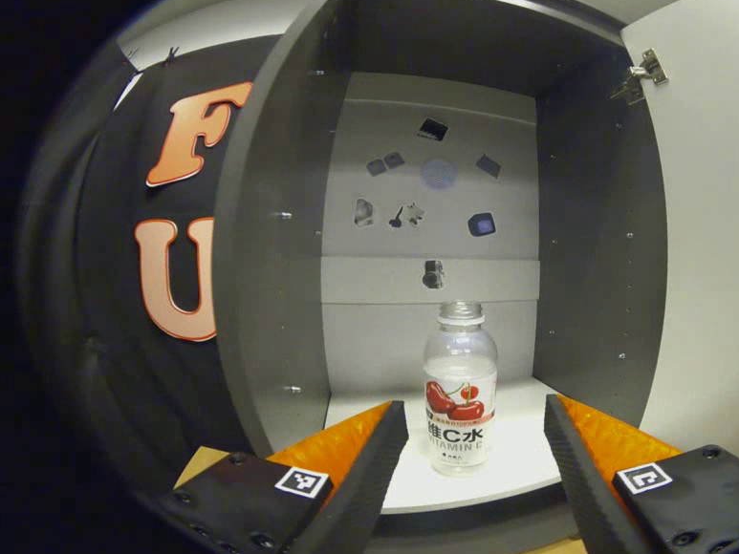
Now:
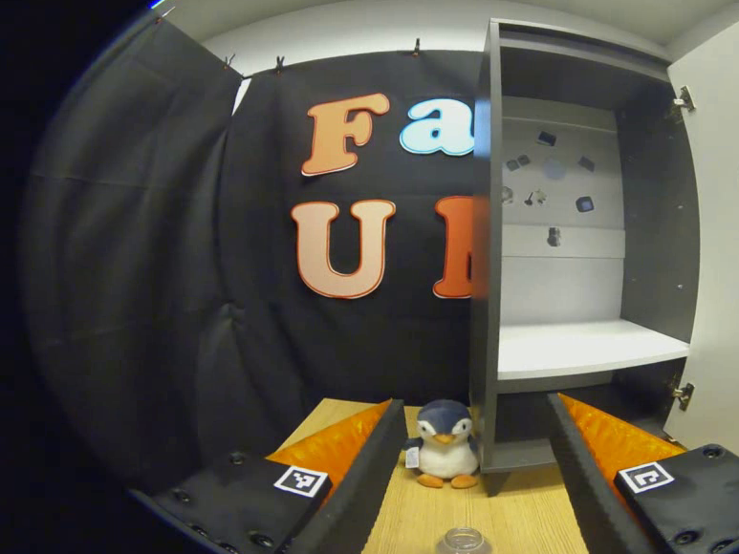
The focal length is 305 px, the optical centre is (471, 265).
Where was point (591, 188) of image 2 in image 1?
[493, 201]
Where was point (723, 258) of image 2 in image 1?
[707, 328]
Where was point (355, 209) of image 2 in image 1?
[192, 230]
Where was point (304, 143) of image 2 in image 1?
[157, 146]
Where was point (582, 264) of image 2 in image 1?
[475, 311]
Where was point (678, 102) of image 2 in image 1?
[637, 72]
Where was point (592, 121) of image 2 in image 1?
[501, 108]
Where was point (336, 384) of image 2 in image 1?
[209, 434]
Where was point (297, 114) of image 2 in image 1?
[162, 110]
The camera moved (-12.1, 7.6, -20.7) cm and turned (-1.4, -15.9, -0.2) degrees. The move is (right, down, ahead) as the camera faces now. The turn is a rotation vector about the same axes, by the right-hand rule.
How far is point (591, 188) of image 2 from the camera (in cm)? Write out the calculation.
In image 1: (493, 201)
Lens distortion: too large to triangulate
Depth by eye ~ 67.5 cm
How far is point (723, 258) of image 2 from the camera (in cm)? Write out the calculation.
In image 1: (707, 328)
Lens distortion: too large to triangulate
Depth by eye ~ 35.6 cm
